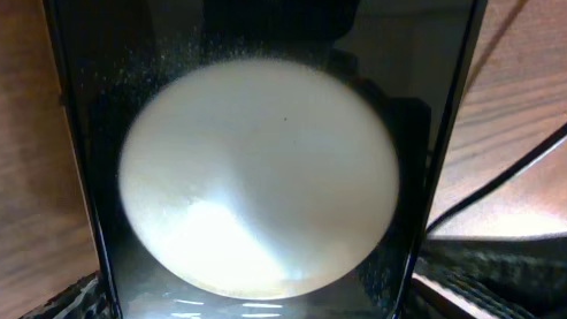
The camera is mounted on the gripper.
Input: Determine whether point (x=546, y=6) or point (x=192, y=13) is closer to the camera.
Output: Point (x=192, y=13)
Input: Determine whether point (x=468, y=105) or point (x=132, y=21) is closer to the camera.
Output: Point (x=132, y=21)
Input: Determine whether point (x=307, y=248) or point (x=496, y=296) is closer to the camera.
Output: Point (x=307, y=248)
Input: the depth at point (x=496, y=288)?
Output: 6.0 in
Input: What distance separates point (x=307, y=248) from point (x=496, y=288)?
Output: 4.2 in
